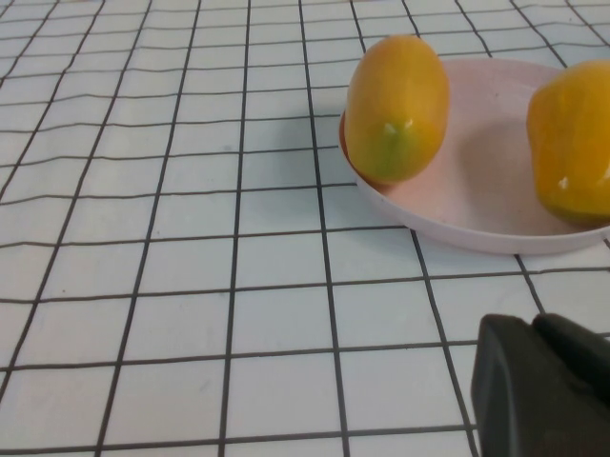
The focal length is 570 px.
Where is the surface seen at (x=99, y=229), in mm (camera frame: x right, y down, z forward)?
(-115, -4, 329)

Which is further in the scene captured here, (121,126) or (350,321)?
(121,126)

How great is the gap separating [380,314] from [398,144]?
86mm

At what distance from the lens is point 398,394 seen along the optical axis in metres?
0.24

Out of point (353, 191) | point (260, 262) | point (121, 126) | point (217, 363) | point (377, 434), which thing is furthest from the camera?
point (121, 126)

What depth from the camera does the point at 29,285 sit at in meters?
0.30

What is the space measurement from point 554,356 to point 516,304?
0.19 meters

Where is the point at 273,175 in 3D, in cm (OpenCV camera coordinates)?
(-1.7, -3.7, 35.5)

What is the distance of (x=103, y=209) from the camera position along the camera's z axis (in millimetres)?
342

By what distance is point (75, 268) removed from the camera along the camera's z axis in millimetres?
307

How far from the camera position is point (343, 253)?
30.1 centimetres

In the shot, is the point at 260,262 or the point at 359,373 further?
the point at 260,262

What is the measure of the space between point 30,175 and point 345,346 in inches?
9.56

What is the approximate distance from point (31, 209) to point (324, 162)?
7.03 inches

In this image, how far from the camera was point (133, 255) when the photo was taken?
0.31m

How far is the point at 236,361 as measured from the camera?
25.7cm

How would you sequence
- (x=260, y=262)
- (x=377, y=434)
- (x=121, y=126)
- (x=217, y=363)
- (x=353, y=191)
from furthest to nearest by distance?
1. (x=121, y=126)
2. (x=353, y=191)
3. (x=260, y=262)
4. (x=217, y=363)
5. (x=377, y=434)

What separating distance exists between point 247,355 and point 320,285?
0.05 m

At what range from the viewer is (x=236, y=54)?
1.579ft

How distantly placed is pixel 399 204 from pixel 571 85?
105mm

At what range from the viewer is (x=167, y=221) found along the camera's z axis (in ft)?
1.08

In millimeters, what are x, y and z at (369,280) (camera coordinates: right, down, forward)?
(34, 22, 286)

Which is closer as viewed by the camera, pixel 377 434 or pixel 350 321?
pixel 377 434
